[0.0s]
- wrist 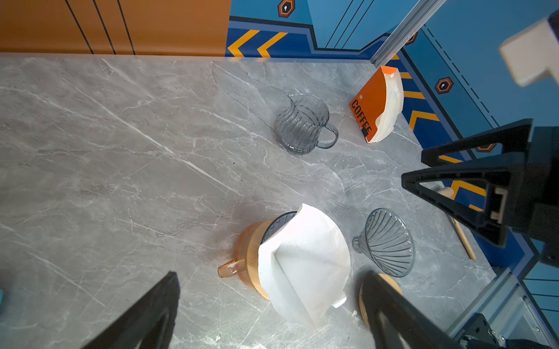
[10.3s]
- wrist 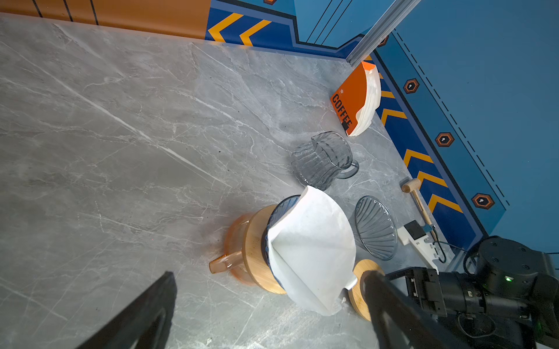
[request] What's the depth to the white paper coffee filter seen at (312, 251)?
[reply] ~230mm
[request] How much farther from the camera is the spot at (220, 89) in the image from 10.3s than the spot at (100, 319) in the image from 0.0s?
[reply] 165mm
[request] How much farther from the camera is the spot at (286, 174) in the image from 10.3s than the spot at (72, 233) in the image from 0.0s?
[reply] 144mm
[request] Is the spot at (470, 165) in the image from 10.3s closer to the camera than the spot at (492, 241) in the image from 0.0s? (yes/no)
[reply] no
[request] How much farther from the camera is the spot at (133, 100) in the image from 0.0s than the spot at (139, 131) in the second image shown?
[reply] 58mm
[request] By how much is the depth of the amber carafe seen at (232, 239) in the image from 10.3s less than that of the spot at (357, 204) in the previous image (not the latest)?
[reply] 157mm
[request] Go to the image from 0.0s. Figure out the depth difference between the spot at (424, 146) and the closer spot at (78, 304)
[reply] ~430mm
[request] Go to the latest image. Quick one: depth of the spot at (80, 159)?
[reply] ~267mm
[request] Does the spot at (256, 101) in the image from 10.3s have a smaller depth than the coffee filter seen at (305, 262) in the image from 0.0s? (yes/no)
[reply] no
